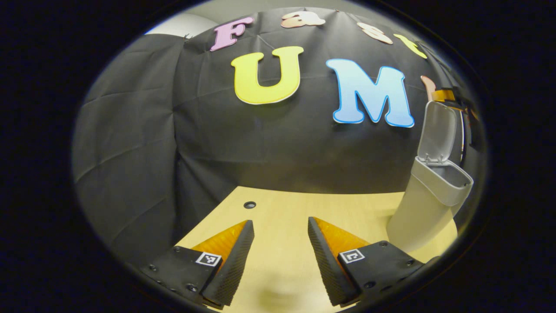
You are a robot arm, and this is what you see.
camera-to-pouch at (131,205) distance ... Not visible
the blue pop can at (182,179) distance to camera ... Can't see any blue pop can
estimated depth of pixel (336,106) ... 46.1 cm
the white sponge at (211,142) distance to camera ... Not visible
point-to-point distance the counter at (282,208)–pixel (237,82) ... 66.8 cm
